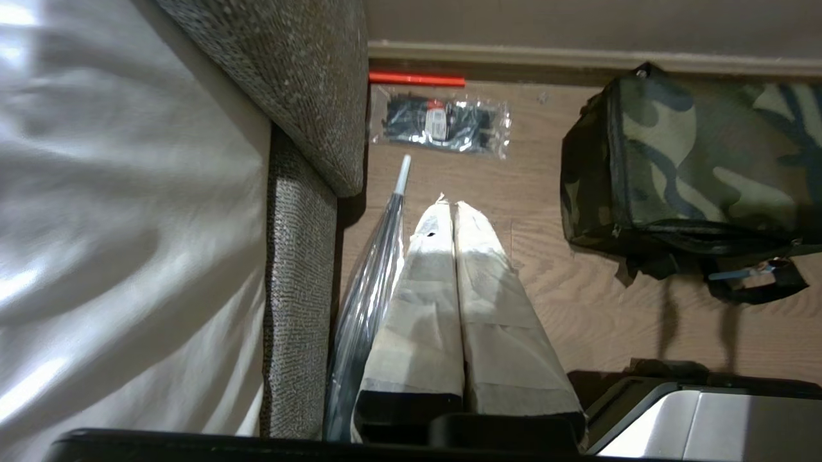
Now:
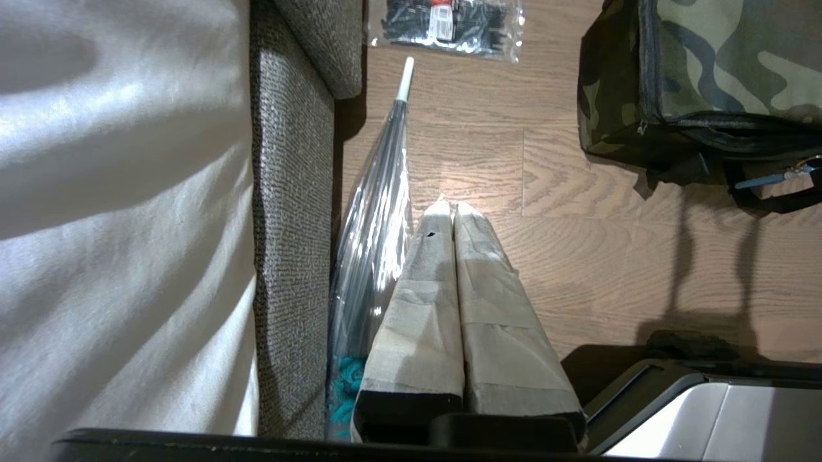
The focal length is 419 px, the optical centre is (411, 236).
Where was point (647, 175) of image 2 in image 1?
[627, 264]
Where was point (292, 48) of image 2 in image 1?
[304, 171]
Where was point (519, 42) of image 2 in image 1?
[506, 142]
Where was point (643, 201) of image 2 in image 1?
[624, 288]
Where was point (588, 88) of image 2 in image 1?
[569, 186]
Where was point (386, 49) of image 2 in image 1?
[385, 145]
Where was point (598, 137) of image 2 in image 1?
[580, 231]
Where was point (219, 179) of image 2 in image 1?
[238, 303]
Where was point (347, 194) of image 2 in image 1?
[345, 278]
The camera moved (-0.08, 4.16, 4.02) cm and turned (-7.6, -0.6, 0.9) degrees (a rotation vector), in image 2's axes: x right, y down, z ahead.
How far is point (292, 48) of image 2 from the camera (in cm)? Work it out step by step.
Match in image 1: (304, 171)
Lens distortion: small
Corrected for the turn = (304, 171) rotated by (7.6, 0.6, -0.9) degrees = (304, 115)
Parallax in y = 115 - 48 = 67 px
Pixels from centre = 115 - 236 = -121 px
Depth = (focal length × move down - pixels from centre × move ahead) / parallax = (419 × 4.16 - (-121) × 4.02) / 67 = (1743.04 - (-486.42)) / 67 = 2229.46 / 67 = 33.3 cm
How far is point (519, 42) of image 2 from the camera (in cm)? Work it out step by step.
Match in image 1: (506, 142)
Lens distortion: small
Corrected for the turn = (506, 142) rotated by (7.6, 0.6, -0.9) degrees = (513, 80)
Parallax in y = 80 - 42 = 38 px
Pixels from centre = 80 - 236 = -156 px
Depth = (focal length × move down - pixels from centre × move ahead) / parallax = (419 × 4.16 - (-156) × 4.02) / 38 = (1743.04 - (-627.12)) / 38 = 2370.16 / 38 = 62.4 cm
